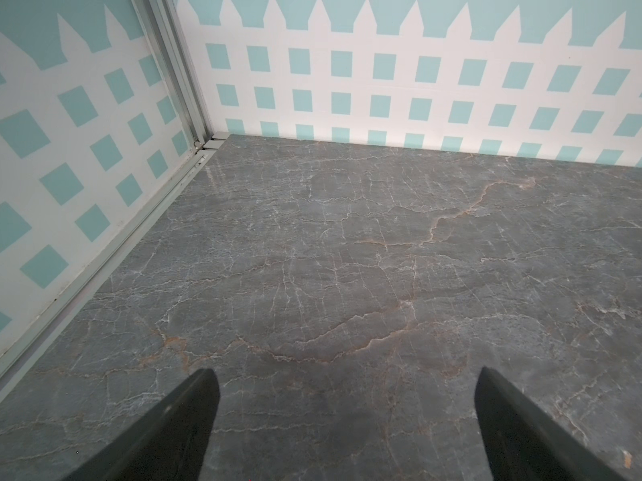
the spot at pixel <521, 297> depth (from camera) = 8.6 inches.
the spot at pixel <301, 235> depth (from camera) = 11.0 inches.
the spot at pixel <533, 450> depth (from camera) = 2.5 inches.
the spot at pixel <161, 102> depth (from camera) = 16.2 inches.
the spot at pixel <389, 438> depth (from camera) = 6.4 inches.
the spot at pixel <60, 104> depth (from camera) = 11.4 inches.
